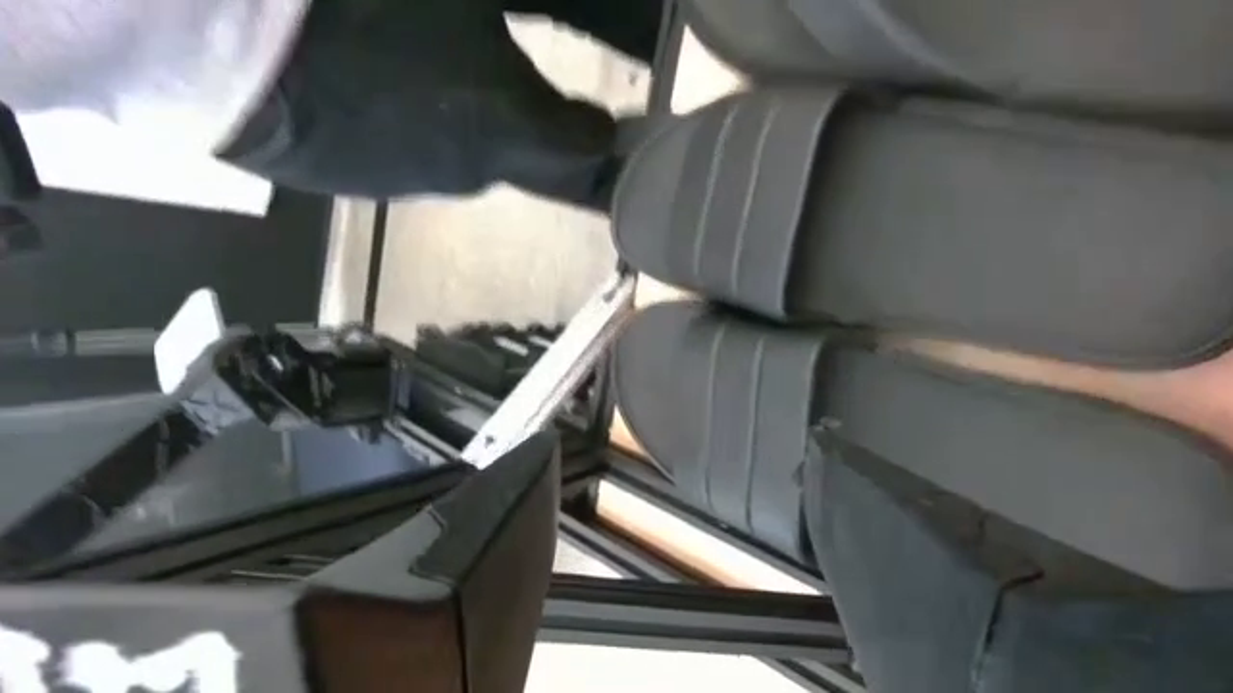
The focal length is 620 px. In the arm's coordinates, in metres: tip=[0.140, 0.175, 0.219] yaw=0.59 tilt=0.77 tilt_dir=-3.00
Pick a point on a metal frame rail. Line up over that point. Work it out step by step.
Metal frame rail: pixel (540, 393)
Where the gripper would land: (970, 374)
Gap right in the image ≈ -0.209 m
Gap up in the image ≈ -0.019 m
Image right, in the arm's axes = (cos(yaw), sin(yaw)) = (cos(0.59), sin(0.59)) = (0.831, 0.556)
Image up, in the arm's axes = (-sin(yaw), cos(yaw)) = (-0.556, 0.831)
Move = gap right × image right + gap up × image up = -0.209 × (0.831, 0.556) + (-0.019) × (-0.556, 0.831) = (-0.163, -0.132) m
Goal = tip + move = (0.140, 0.175) + (-0.163, -0.132) = (-0.023, 0.043) m
Distance to move = √((-0.163)² + (-0.132)²) = 0.210 m
Lined up already (within 0.02 m)? 0.210 ≥ 0.02, so no
